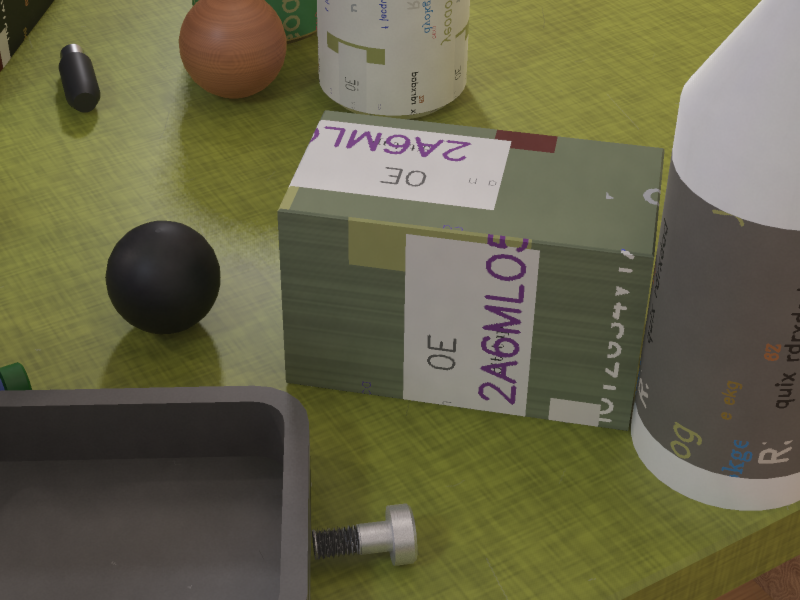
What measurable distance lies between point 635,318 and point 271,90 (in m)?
0.280

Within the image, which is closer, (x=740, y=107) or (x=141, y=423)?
(x=740, y=107)

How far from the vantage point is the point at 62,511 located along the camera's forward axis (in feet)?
1.538

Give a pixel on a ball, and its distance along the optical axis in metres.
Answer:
(232, 46), 0.651 metres

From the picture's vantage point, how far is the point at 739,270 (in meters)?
0.421

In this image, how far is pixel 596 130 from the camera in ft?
2.187

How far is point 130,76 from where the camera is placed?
2.302 ft

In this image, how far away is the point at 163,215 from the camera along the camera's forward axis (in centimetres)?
60.8

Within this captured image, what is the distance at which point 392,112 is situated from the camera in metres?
0.663

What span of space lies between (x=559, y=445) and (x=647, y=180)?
3.82 inches

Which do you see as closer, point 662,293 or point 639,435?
point 662,293

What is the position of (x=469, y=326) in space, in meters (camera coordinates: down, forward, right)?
(0.009, 0.491, 0.024)

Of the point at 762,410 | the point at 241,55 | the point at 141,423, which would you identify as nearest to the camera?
the point at 762,410

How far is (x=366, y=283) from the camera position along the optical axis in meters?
0.488

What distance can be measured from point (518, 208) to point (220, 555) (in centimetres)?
15.0

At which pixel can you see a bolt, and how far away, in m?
(372, 537), 0.448 m

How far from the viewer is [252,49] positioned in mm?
654

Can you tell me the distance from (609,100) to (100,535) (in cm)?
34.7

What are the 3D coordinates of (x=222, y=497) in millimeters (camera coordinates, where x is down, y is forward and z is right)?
(66, 475, -59)
